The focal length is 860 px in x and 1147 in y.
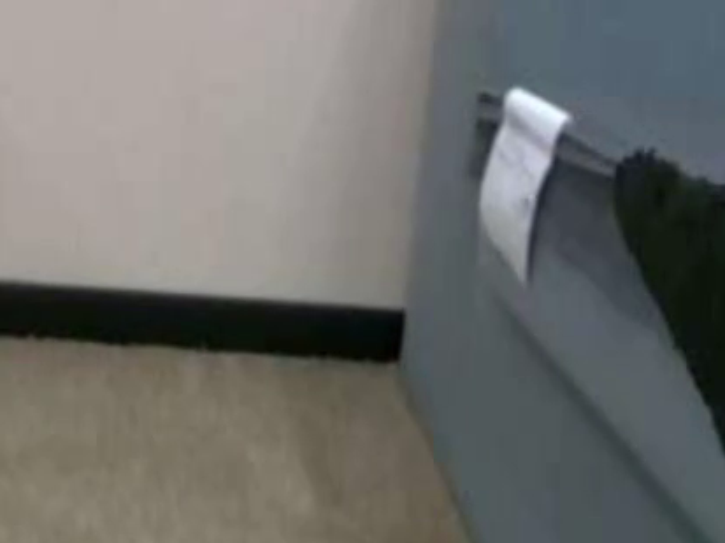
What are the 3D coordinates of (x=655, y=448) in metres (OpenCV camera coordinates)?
(0.153, 0.070, 0.512)

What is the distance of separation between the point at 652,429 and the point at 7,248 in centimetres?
66.7

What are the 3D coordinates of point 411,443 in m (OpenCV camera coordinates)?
(0.045, 0.131, 0.924)

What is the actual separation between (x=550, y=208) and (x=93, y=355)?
0.53m

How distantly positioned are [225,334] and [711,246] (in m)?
0.90

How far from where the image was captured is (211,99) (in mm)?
918

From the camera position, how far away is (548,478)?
2.118 ft

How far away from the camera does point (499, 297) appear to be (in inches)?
29.36

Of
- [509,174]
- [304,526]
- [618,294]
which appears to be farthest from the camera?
[304,526]

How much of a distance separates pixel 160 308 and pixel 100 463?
21.3 centimetres

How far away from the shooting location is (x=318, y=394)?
3.150ft

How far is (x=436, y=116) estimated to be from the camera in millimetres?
947

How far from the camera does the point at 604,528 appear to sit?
0.57m

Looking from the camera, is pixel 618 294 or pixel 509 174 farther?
pixel 509 174

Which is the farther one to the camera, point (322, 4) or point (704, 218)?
point (322, 4)

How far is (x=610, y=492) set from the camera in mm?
569

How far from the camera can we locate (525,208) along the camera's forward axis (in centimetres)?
63.0

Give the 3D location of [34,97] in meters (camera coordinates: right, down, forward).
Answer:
(-0.348, -0.138, 0.863)

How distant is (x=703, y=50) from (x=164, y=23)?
508 mm

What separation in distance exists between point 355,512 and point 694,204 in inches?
27.88

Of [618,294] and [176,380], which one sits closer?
[618,294]

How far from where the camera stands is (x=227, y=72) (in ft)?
3.00

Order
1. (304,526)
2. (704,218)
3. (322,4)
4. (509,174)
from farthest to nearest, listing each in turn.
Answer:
(322,4)
(304,526)
(509,174)
(704,218)
